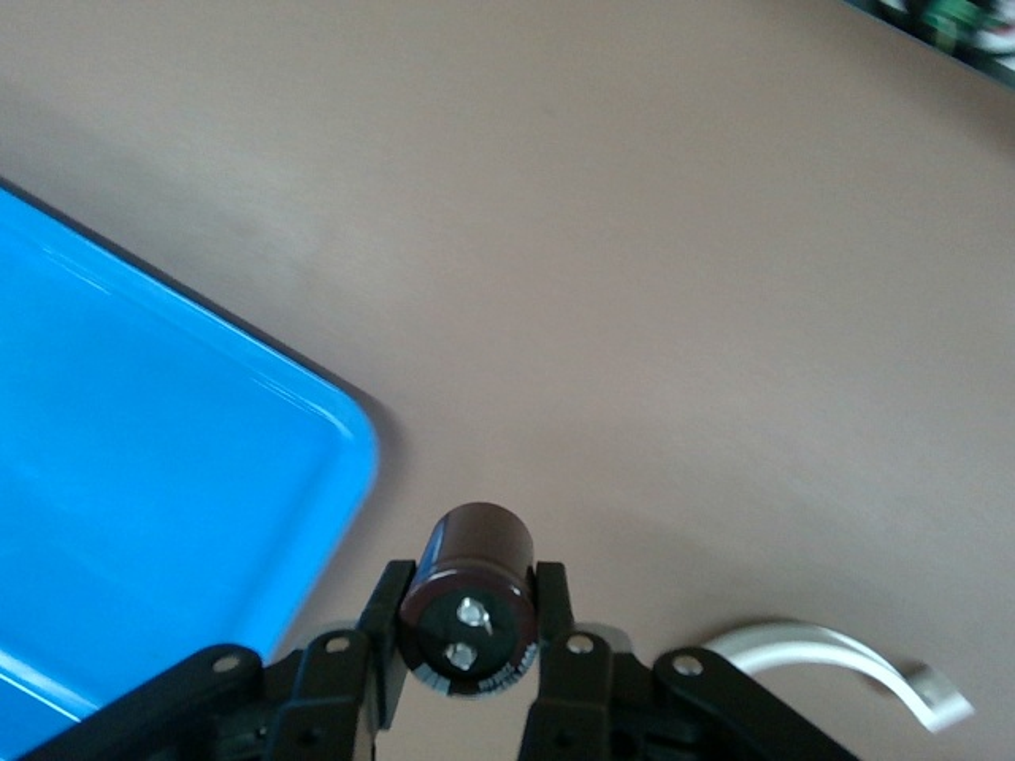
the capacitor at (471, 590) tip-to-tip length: 0.048 metres.
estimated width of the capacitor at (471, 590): 0.029 metres.
